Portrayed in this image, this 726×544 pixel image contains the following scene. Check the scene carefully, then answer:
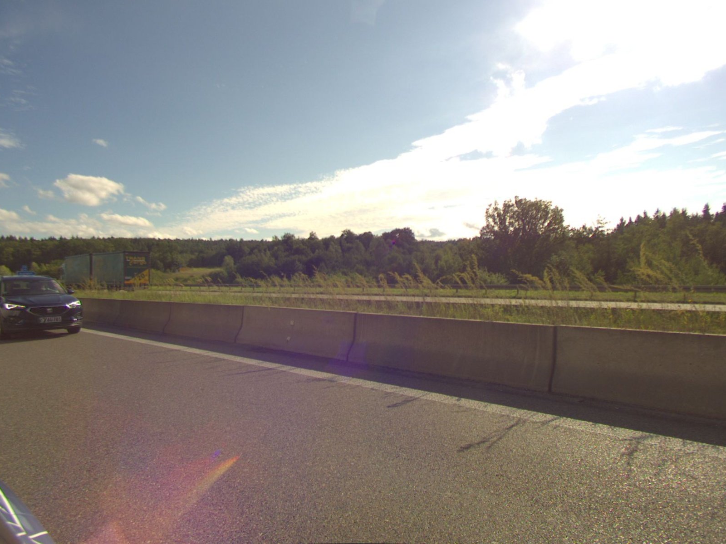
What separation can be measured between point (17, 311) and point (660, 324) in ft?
47.1

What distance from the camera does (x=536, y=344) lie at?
6.08 metres

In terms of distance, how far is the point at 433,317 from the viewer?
23.4 ft

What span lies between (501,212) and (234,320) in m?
68.7

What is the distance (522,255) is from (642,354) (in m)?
61.8

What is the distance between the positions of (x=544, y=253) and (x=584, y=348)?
64275mm

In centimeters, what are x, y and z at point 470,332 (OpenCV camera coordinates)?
(159, 86, 668)

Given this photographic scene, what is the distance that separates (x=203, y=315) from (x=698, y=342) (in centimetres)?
1015

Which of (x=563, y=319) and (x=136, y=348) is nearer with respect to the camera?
(x=563, y=319)

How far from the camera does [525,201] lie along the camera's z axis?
65.0 m

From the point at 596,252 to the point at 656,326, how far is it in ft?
237

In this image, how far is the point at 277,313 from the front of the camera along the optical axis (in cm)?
964

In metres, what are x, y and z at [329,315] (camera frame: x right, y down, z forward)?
(-0.64, 0.81, 8.61)

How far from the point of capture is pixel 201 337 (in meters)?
11.2

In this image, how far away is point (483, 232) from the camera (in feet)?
236

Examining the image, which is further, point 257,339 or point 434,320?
point 257,339

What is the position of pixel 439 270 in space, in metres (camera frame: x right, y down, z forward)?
(12.55, -0.23, 73.96)

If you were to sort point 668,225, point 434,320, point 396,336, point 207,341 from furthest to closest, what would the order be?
point 668,225 > point 207,341 > point 396,336 > point 434,320

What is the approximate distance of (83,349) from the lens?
9704 millimetres

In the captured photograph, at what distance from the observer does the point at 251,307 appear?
10.2m

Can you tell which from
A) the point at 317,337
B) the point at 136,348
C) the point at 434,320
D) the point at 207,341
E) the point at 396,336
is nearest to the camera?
the point at 434,320

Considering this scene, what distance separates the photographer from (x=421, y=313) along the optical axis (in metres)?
7.90

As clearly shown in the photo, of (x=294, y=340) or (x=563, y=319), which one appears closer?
(x=563, y=319)
